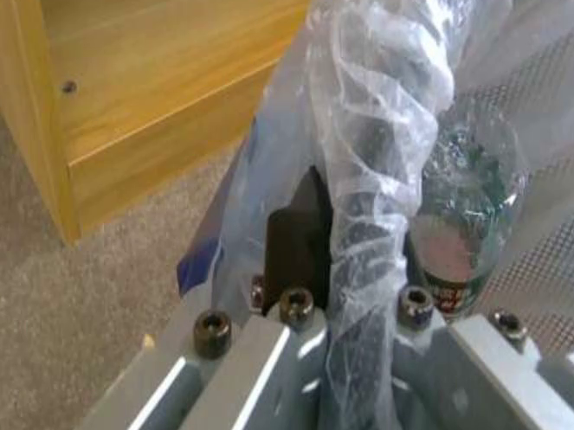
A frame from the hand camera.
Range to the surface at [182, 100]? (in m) 0.440
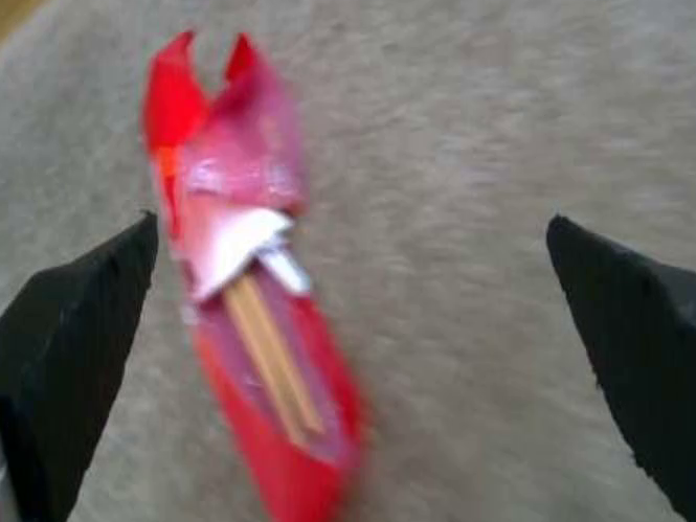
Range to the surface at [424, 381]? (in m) 0.175
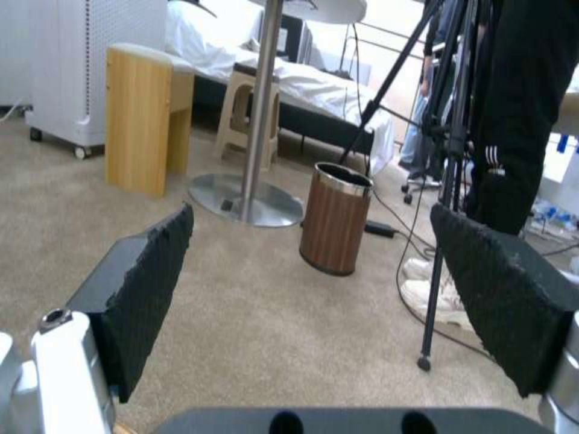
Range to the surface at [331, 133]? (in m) 2.406
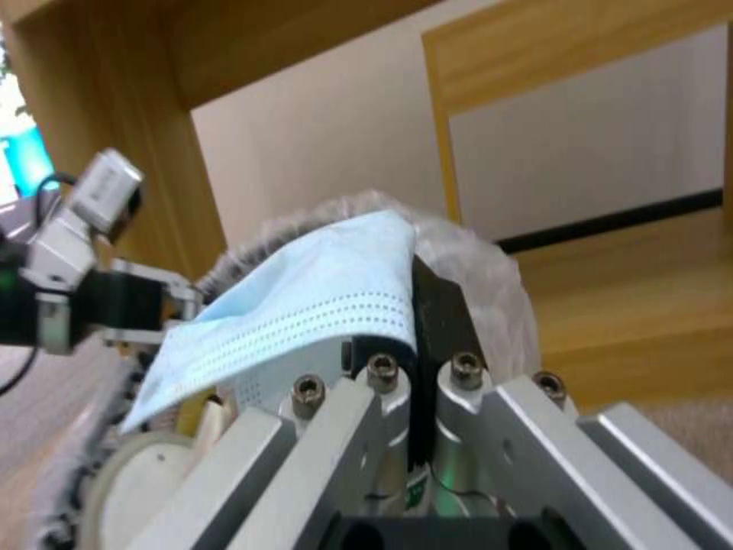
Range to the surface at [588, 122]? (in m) 1.024
